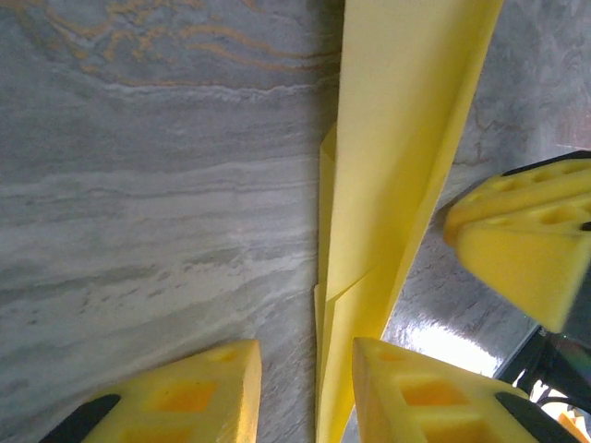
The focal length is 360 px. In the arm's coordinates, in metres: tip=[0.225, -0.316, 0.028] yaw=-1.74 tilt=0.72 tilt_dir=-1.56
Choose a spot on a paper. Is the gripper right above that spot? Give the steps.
Paper: at (413, 54)
Going straight down, the gripper lands at: (270, 331)
Gap right in the image ≈ 0.051 m
Gap up in the image ≈ 0.075 m
Image right, in the arm's axes = (cos(yaw), sin(yaw)) = (cos(-1.74), sin(-1.74)) = (-0.168, -0.986)
Image up, in the arm's axes = (-sin(yaw), cos(yaw)) = (0.986, -0.168)
Move = gap right · image right + gap up · image up = 0.051 · (-0.168, -0.986) + 0.075 · (0.986, -0.168) = (0.065, -0.063) m
Target = tip + move = (0.225, -0.316) + (0.065, -0.063) = (0.290, -0.379) m
Length of the move = √(0.065² + (-0.063)²) = 0.091 m
Lined up (within 0.02 m)? 0.091 ≥ 0.02, so no
